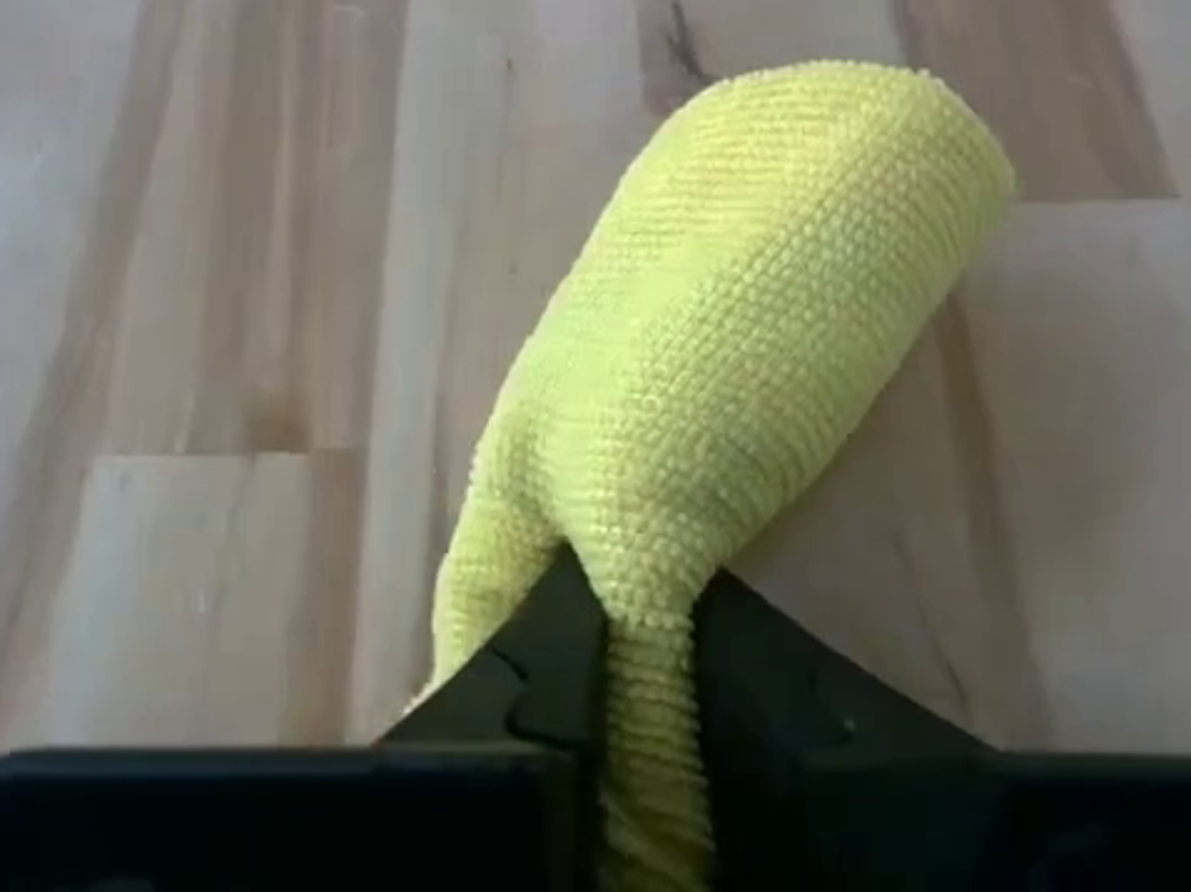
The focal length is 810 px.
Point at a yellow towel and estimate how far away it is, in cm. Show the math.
Pixel: (808, 205)
Edges: (511, 368), (796, 493)
Size in pixels = sqrt((796 - 511)**2 + (493 - 368)**2) = 311 px
True size ~ 3.9 cm
Depth = focal length * true size / size in pixels = 810 * 3.9 / 311 = 10.2 cm
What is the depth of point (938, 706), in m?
0.094
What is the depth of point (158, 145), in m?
0.118
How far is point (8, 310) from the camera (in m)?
0.111
